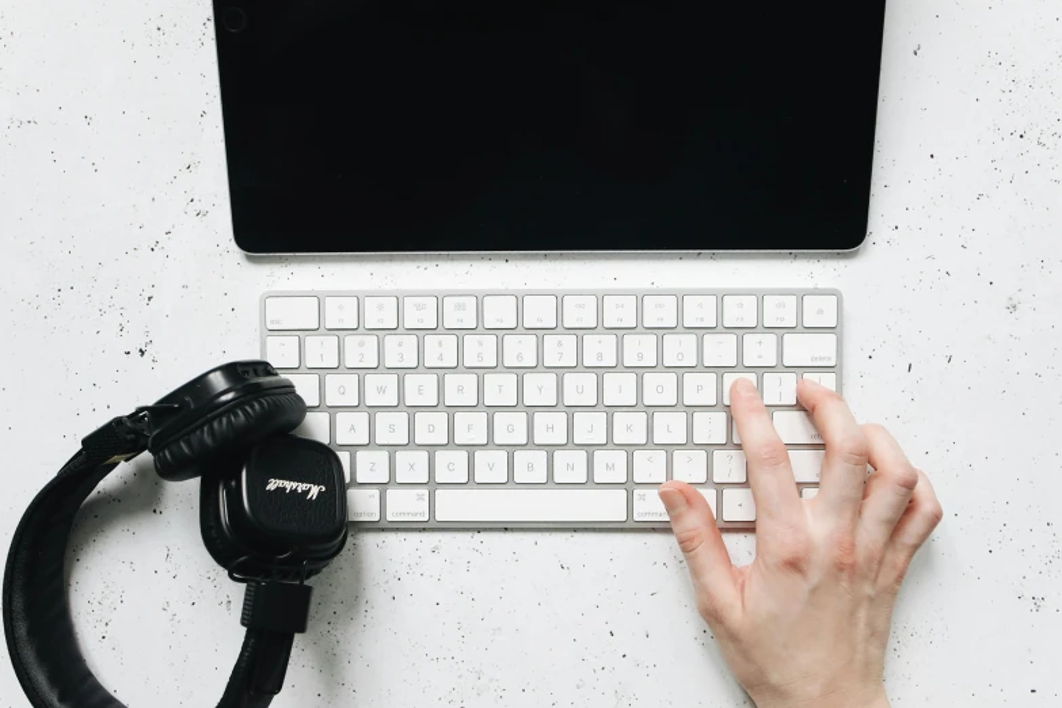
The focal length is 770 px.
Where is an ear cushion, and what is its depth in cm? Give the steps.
Pixel: (228, 433)
Edge pixels: (155, 468), (301, 399)
Apparent size = √((301 − 155)² + (468 − 399)²) = 161 px
Physical size ≈ 6.9 cm
Depth = focal length × physical size ÷ apparent size = 770 × 6.9 ÷ 161 = 33.0 cm
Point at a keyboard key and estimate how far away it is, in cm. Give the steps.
Pixel: (531, 506)
Edge pixels: (436, 506), (625, 506)
Apparent size = 625 − 436 = 189 px
Physical size ≈ 9.3 cm
Depth = focal length × physical size ÷ apparent size = 770 × 9.3 ÷ 189 = 37.9 cm
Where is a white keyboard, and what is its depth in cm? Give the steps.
Pixel: (549, 399)
Edge pixels: (305, 399), (838, 387)
Apparent size = √((838 − 305)² + (399 − 387)²) = 533 px
Physical size ≈ 26.0 cm
Depth = focal length × physical size ÷ apparent size = 770 × 26.0 ÷ 533 = 37.6 cm
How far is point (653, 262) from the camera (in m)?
0.383
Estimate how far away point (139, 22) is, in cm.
38.0
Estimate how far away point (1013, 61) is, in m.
0.377
